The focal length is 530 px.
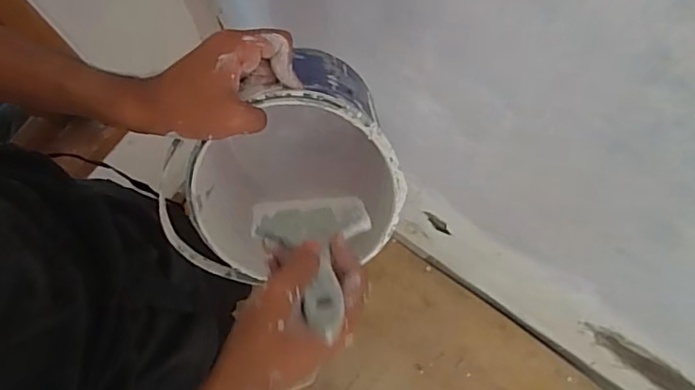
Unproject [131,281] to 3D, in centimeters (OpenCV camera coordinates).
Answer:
(-19.3, 7.7, 47.5)

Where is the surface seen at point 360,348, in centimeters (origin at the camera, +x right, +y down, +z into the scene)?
(3.6, 42.4, 147.3)

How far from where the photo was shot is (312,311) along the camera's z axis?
1.160ft

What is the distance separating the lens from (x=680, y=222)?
0.59 meters

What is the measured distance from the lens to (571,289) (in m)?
0.99

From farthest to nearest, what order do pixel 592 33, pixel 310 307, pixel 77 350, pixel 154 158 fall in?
pixel 154 158
pixel 592 33
pixel 77 350
pixel 310 307

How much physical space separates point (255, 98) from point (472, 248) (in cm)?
82.6

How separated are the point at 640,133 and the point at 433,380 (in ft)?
3.60

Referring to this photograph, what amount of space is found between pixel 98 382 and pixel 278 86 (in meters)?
0.27

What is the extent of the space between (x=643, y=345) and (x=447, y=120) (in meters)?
0.65

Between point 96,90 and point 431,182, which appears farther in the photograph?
point 431,182

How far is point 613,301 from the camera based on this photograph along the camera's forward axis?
912 mm

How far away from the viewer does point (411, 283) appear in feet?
4.94

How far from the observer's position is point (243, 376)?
336mm

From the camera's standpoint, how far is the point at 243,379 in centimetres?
33.5

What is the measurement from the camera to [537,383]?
1.44 m

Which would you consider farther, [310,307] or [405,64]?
[405,64]

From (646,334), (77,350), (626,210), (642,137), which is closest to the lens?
(77,350)

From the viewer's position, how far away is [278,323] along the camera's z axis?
0.34 meters

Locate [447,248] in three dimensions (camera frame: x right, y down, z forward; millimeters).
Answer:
(242, 128, 1287)

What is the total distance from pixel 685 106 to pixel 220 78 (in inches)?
14.77

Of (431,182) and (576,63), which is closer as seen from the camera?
(576,63)

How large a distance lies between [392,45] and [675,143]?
32.6cm
